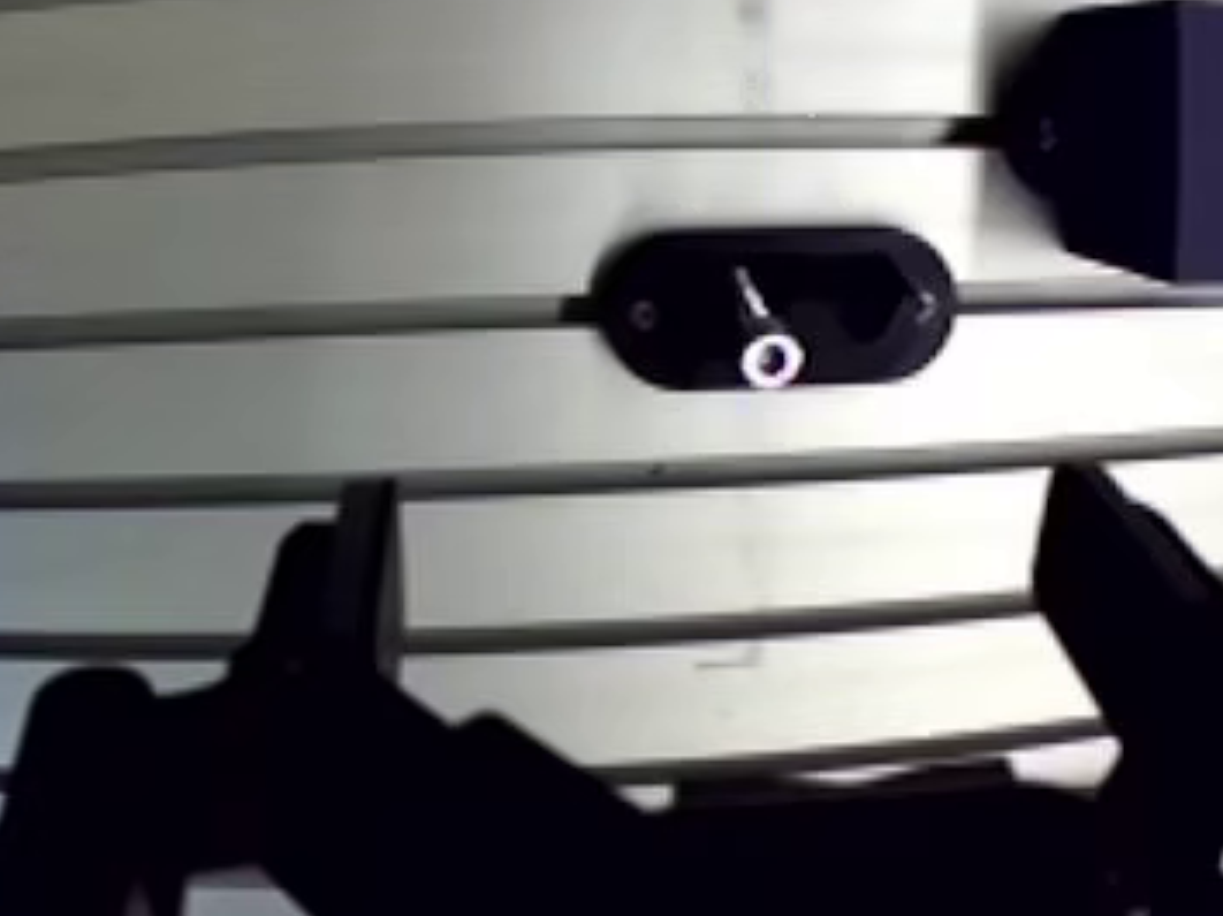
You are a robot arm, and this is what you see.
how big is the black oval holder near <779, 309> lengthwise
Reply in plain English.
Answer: The length of the black oval holder near <779, 309> is about 0.114 m.
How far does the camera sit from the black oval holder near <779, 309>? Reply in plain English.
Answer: The camera is separated from the black oval holder near <779, 309> by 0.362 m.
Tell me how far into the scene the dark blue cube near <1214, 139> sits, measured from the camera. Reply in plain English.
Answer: As far as I can tell, the dark blue cube near <1214, 139> is 0.304 m from the camera.
